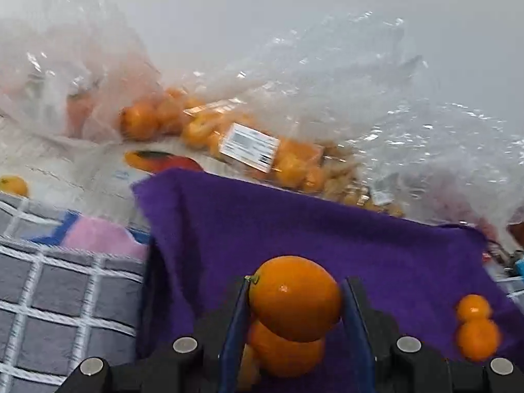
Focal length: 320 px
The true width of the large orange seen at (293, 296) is 0.03m.
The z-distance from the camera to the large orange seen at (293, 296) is 0.10m.
